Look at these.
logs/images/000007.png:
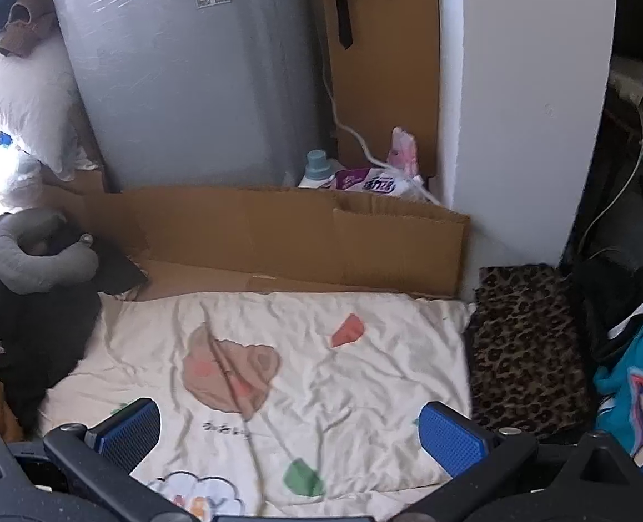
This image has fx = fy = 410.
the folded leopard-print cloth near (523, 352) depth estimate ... 0.585 m
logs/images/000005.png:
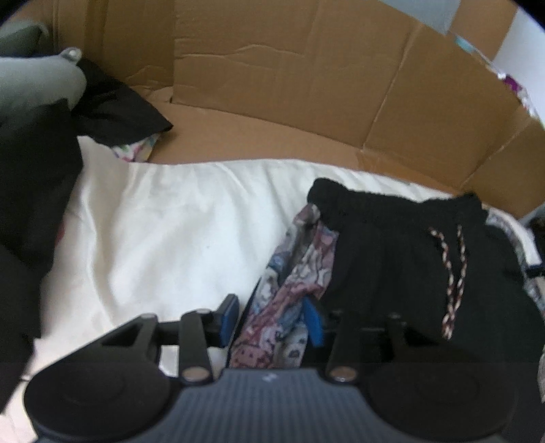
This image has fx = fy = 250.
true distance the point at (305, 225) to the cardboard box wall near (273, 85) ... 0.220 m
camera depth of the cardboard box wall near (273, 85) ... 0.288 m
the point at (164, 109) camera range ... 0.307 m
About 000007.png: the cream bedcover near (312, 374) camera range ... 0.688 m
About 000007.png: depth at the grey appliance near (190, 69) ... 0.692 m
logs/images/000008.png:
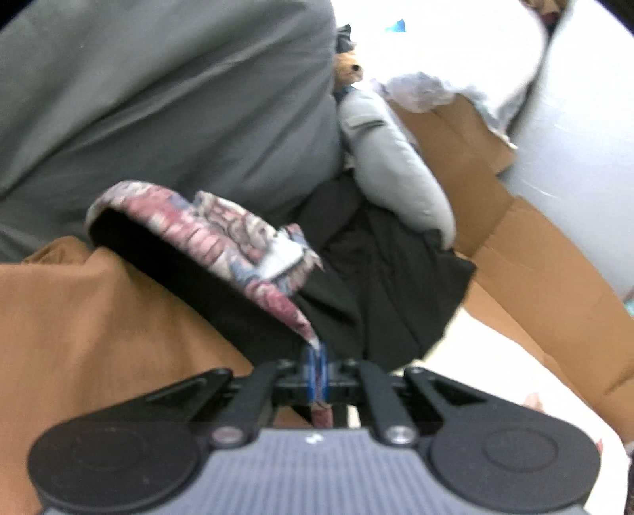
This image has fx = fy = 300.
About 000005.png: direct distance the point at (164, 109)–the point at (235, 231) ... 0.249 m
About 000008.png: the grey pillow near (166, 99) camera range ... 0.181 m
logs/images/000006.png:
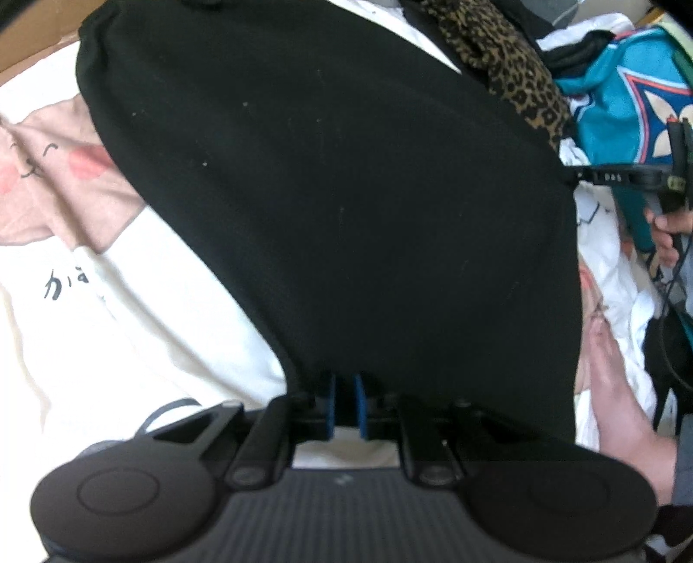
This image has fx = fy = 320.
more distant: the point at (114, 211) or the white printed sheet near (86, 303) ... The point at (114, 211)
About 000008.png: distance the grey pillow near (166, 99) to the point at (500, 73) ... 0.524 m
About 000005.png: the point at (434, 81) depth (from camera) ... 0.225 m
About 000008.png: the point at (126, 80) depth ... 0.147 m
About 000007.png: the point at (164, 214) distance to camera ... 0.879 m
